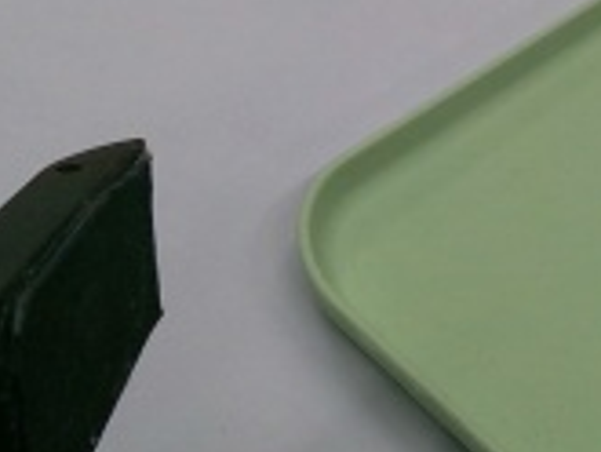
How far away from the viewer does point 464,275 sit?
0.204 metres

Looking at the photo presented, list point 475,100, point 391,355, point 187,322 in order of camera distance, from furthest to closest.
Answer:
point 475,100
point 187,322
point 391,355

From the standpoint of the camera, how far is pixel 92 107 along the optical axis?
0.248 m

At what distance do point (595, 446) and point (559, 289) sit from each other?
0.138 feet

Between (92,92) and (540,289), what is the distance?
0.487 ft

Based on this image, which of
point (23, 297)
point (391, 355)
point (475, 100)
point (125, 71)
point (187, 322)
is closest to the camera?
point (23, 297)

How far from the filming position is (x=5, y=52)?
0.265 meters

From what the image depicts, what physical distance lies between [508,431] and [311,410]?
4.5 centimetres

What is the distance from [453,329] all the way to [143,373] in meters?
0.074

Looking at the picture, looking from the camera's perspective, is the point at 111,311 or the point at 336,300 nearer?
the point at 111,311

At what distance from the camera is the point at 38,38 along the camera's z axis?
0.883ft

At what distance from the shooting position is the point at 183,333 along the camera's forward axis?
19.8 centimetres

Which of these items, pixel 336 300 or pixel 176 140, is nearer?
pixel 336 300

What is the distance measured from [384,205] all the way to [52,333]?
0.490ft

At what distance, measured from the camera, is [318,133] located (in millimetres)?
241

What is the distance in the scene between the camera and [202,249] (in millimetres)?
214

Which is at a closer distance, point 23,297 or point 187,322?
point 23,297

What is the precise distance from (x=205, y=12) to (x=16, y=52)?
2.50 inches

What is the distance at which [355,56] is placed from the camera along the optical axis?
26.3 centimetres

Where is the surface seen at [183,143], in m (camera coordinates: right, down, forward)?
(-0.034, -0.025, 0.238)

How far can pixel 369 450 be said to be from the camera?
0.583ft

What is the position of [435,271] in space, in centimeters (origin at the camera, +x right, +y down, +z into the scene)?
(3.5, 1.2, 20.4)

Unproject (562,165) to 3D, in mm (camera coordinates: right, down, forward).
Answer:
(78, -18, 228)
